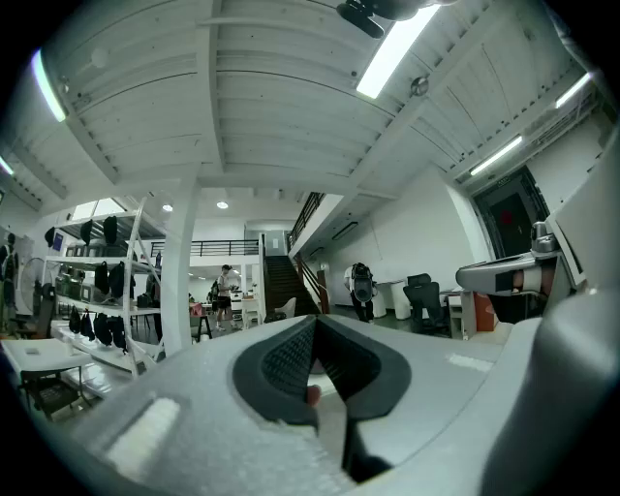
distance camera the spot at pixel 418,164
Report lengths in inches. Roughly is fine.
81
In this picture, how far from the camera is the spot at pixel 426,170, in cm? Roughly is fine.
212
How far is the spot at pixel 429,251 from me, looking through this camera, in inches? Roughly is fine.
87
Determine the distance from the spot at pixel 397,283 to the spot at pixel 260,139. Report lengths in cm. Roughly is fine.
318
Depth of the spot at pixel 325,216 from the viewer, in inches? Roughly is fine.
129
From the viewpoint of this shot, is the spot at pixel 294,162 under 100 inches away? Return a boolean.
true
